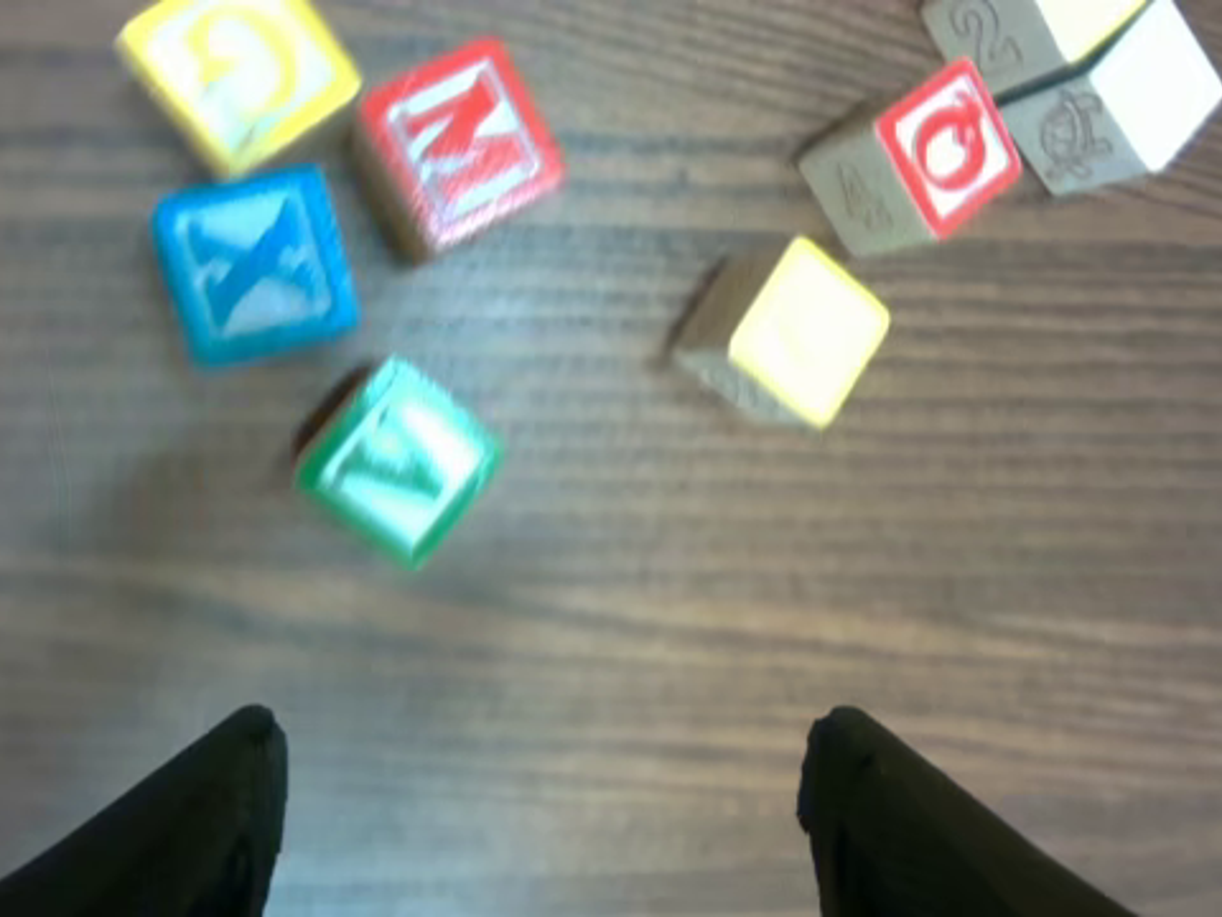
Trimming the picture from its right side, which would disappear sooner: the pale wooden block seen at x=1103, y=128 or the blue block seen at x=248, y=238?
The pale wooden block
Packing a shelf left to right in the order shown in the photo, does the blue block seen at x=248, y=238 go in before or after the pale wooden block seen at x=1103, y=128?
Before
